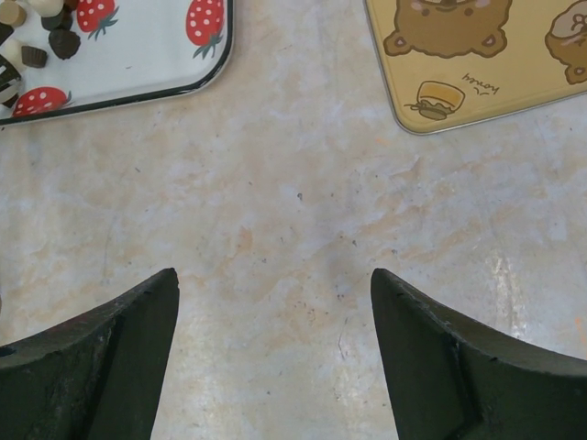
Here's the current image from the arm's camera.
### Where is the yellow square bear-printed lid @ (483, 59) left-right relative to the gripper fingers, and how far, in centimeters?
Right by 14.3 centimeters

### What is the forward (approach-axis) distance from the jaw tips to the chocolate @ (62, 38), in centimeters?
~31.2 centimeters

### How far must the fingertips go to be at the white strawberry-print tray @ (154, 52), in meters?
~0.308 meters

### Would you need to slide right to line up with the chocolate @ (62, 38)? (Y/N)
N

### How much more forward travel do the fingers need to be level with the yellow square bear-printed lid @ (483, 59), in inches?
~7.3 inches

